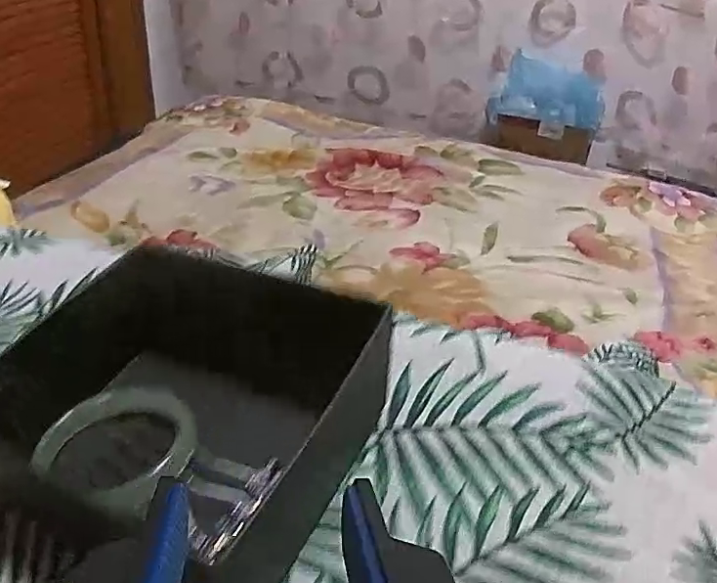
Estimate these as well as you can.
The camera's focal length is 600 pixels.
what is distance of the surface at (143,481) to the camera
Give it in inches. That's 8.4 in.
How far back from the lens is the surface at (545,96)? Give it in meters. Looks like 1.827 m.
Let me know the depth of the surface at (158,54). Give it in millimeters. Close to 2152 mm.
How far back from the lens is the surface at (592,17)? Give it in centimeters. Its depth is about 172.3 cm.
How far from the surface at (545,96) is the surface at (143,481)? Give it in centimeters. Around 189.7 cm, point to point.
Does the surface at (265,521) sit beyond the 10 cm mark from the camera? yes
